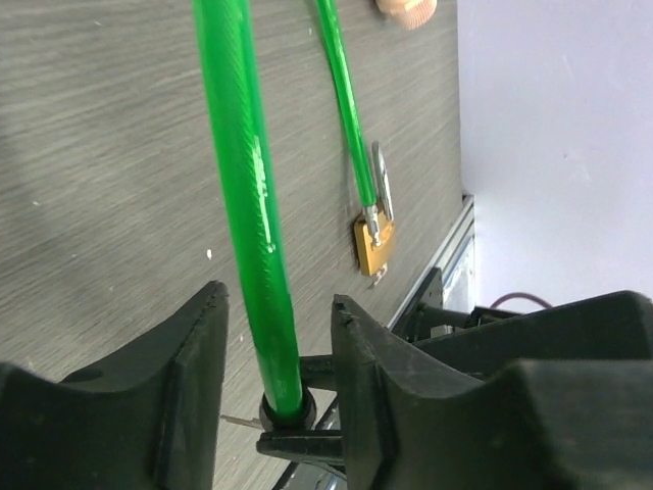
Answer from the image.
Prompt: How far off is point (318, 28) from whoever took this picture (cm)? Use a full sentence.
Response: In camera coordinates, point (318, 28) has a depth of 31.2 cm.

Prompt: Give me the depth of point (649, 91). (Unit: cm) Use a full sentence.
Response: The depth of point (649, 91) is 57.9 cm.

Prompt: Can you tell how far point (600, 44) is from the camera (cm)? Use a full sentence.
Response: Point (600, 44) has a depth from the camera of 57.9 cm.

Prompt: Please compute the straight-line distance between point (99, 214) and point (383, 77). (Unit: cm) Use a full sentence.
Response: As the crow flies, point (99, 214) to point (383, 77) is 30.8 cm.

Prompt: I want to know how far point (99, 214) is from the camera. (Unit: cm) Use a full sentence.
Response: Point (99, 214) has a depth from the camera of 18.0 cm.

